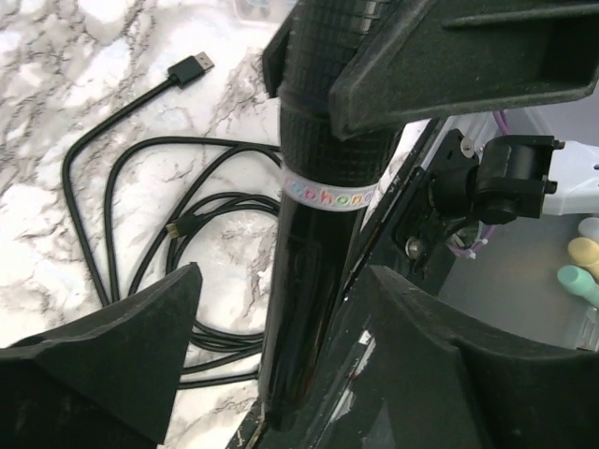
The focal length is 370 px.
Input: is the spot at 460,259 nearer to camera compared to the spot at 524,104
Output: No.
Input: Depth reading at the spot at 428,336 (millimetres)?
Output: 84
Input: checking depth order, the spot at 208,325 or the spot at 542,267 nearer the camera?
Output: spot at 208,325
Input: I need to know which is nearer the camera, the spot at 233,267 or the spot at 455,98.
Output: spot at 455,98
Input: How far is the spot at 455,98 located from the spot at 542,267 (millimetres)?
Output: 629
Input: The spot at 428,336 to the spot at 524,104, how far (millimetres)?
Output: 76
